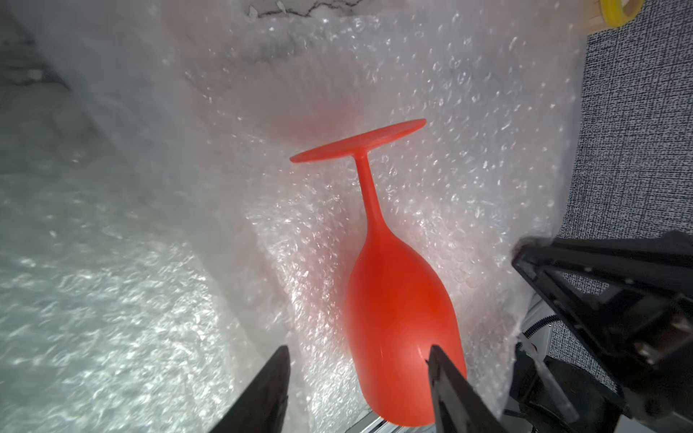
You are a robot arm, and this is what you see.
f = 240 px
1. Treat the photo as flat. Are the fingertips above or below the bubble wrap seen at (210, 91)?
The fingertips appear below the bubble wrap seen at (210, 91) in the photo.
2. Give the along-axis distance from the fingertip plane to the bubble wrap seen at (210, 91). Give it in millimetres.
I'd say 87 mm.
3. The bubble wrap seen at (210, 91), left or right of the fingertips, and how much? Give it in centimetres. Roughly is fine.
Around 8 cm left.
